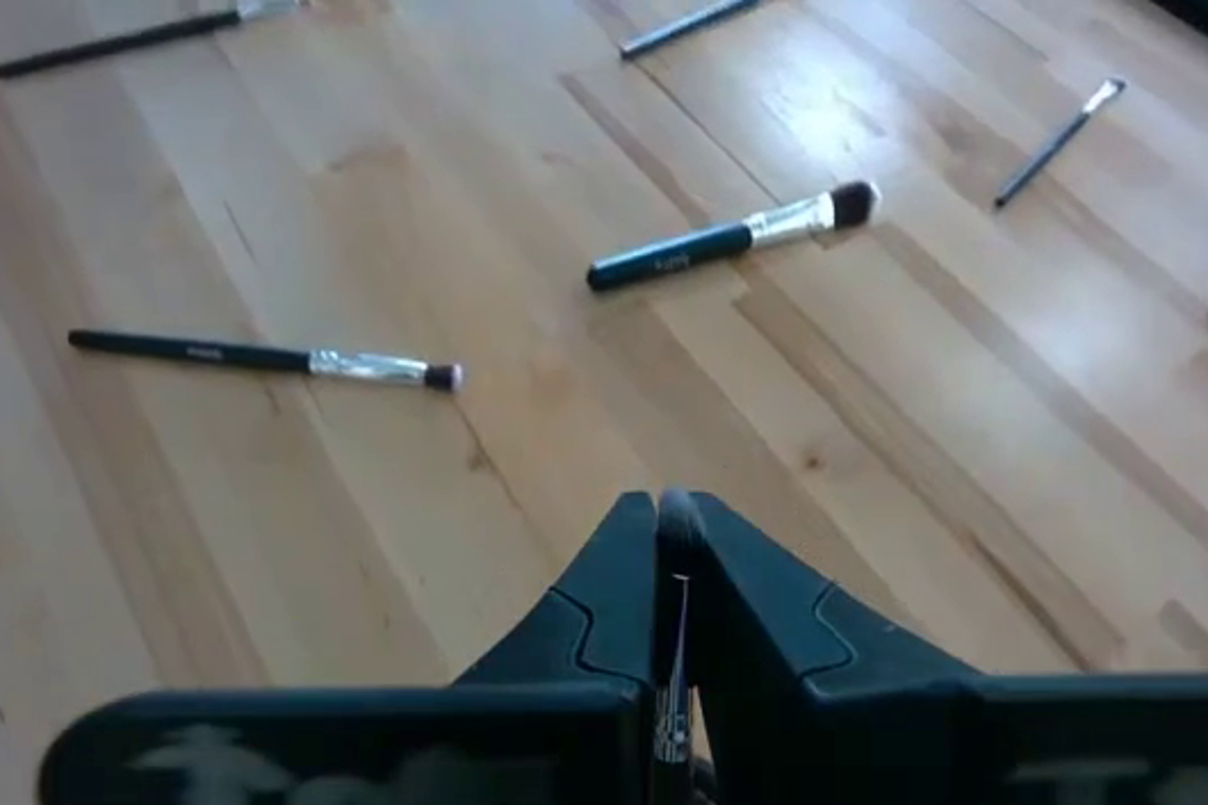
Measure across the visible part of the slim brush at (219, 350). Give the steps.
Real size: about 13.8 cm
Edge pixels: (69, 334), (461, 378)
Apparent size = sqrt((461 - 69)^2 + (378 - 334)^2) = 394 px
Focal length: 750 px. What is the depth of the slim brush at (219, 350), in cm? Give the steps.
Distance = focal length * real size / apparent size = 750 * 13.8 / 394 = 26.3 cm
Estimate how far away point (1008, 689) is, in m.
0.037
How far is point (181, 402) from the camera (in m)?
0.254
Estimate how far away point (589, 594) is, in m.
0.073
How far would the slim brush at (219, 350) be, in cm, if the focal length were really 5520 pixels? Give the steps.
Distance = focal length * real size / apparent size = 5520 * 13.8 / 394 = 193.3 cm
